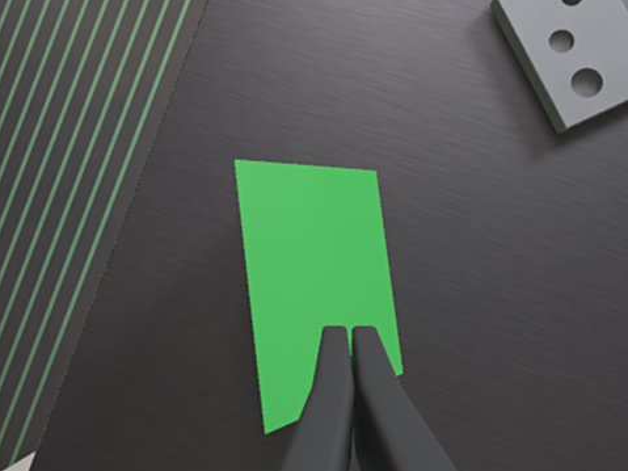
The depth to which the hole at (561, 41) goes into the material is 0.5 cm.
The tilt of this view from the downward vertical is 6 deg.
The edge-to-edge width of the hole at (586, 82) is 1.6 cm.
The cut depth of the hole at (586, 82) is 0.6 cm.
